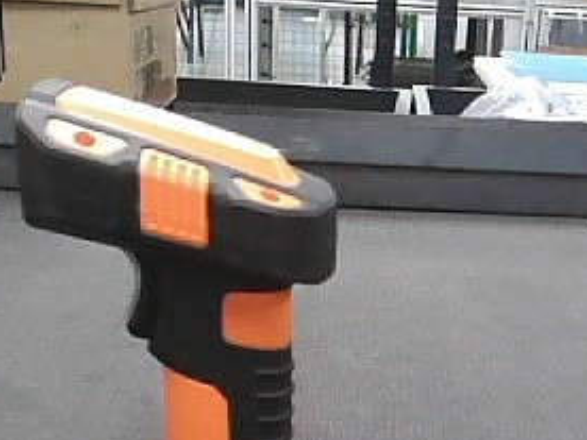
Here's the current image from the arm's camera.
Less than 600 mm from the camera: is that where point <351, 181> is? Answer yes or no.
No.

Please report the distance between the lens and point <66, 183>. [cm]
Around 32.2 cm.

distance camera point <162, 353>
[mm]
Around 355 mm.

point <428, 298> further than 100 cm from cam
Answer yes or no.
No.

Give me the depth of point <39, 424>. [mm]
Around 535 mm.

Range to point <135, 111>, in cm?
Around 34.9 cm.

